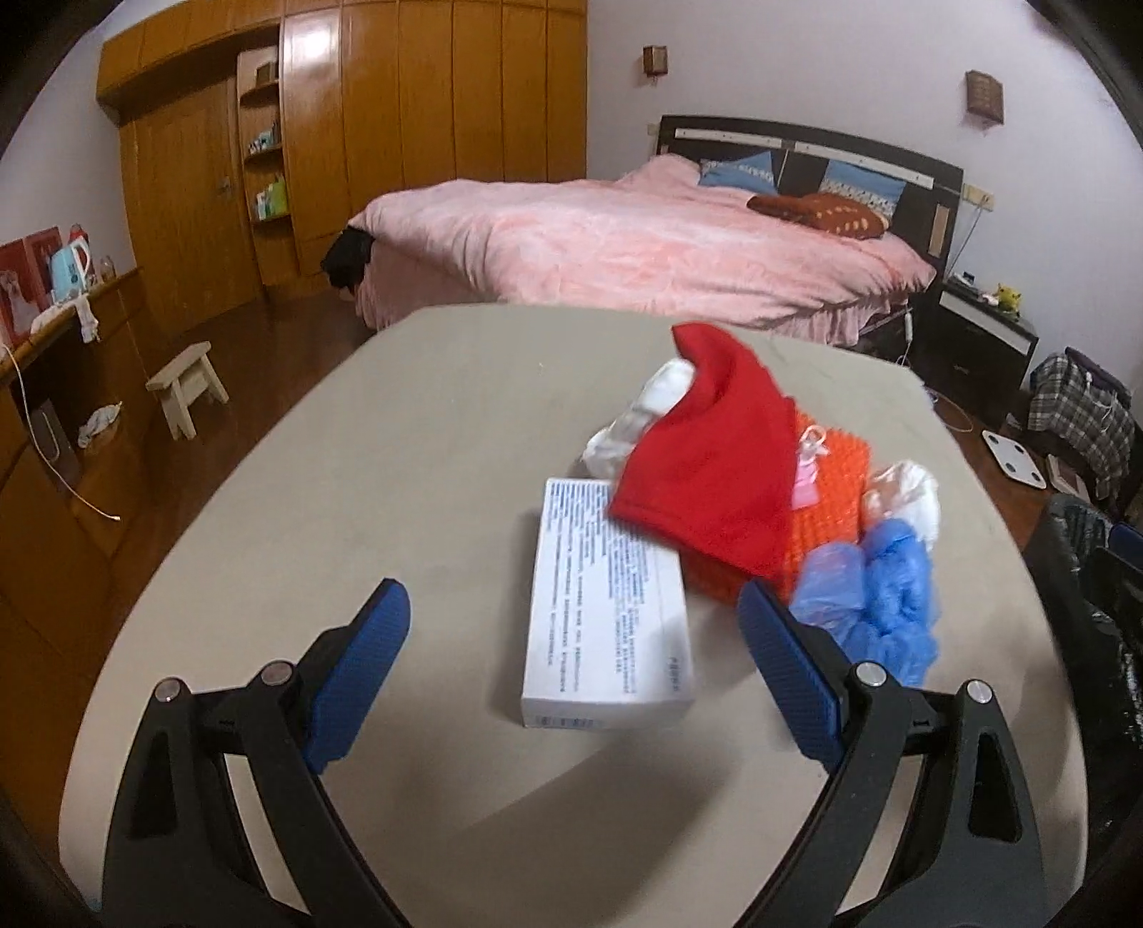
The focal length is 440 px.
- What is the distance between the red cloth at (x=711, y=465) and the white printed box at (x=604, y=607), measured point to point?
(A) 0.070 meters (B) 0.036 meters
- (A) 0.070 meters
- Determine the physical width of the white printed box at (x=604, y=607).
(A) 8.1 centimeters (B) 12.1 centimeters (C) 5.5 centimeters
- (C) 5.5 centimeters
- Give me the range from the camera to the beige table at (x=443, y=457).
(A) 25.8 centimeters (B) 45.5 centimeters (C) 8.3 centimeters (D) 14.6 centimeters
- (A) 25.8 centimeters
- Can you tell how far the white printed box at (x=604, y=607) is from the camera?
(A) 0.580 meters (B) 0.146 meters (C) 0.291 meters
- (B) 0.146 meters
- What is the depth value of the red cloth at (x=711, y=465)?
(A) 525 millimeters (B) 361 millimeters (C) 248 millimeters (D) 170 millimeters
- (D) 170 millimeters
